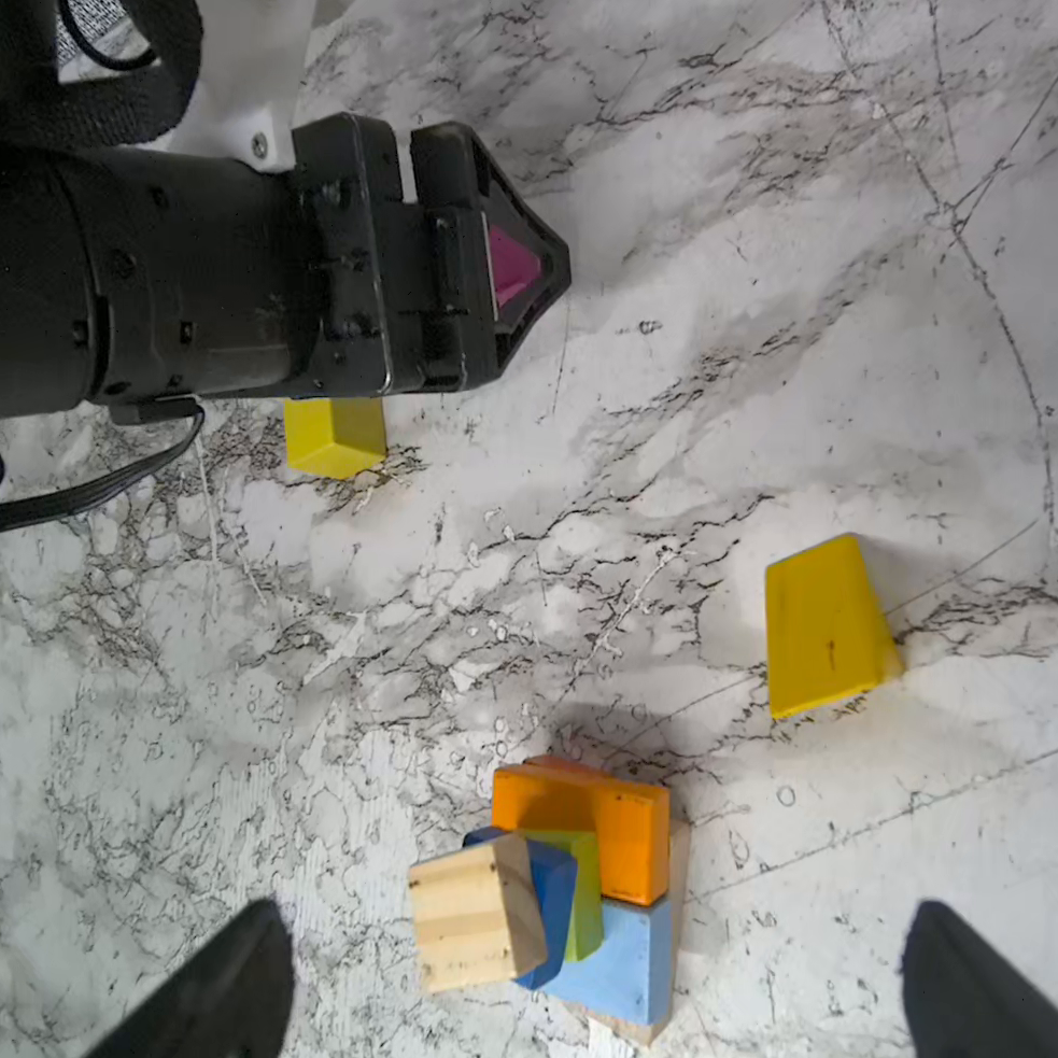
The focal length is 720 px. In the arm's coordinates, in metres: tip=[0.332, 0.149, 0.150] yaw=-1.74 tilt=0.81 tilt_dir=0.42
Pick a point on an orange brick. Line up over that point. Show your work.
Orange brick: pixel (554, 793)
Spot straight below the gripper: (830, 796)
Offset right in the image ≈ -0.078 m
Offset up in the image ≈ -0.001 m
Image right, in the arm's axes = (cos(yaw), sin(yaw)) = (cos(-1.74), sin(-1.74)) = (-0.168, -0.986)
Image up, in the arm's axes = (-sin(yaw), cos(yaw)) = (0.986, -0.168)
Move = offset right × image right + offset up × image up = -0.078 × (-0.168, -0.986) + (-0.001) × (0.986, -0.168) = (0.012, 0.077) m
Target = tip + move = (0.332, 0.149) + (0.012, 0.077) = (0.344, 0.226) m
Distance to move = √(0.012² + 0.077²) = 0.078 m
Already lined up (within 0.02 m)? 0.078 ≥ 0.02, so no
